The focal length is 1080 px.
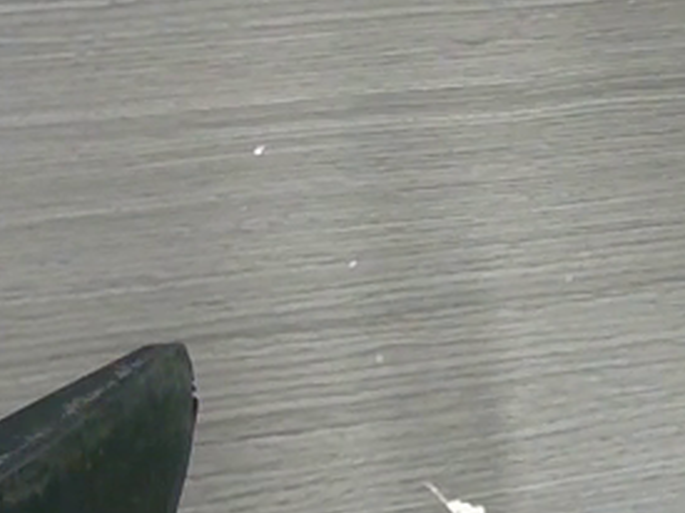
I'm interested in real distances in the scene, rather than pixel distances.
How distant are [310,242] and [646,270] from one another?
0.11 metres

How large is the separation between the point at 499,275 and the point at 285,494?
3.63 inches

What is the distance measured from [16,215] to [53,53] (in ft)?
0.17

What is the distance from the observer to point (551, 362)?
1.087 ft

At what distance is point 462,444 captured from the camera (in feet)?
1.08

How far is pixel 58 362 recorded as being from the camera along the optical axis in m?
0.33

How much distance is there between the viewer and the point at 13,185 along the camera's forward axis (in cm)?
33.9

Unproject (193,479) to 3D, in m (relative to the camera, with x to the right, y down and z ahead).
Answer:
(-0.042, 0.065, 0.326)

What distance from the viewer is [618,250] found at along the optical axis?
0.34 metres

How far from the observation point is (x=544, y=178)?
34.0 centimetres

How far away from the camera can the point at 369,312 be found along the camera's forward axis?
13.13 inches

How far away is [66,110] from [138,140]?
23 mm

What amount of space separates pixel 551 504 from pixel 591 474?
15mm

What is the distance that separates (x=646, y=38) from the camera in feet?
1.14

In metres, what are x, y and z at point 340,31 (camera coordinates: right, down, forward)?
(0.000, -0.072, 0.347)

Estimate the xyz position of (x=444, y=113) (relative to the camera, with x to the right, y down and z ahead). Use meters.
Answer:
(0.034, -0.046, 0.343)

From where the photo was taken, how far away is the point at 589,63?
0.35 meters
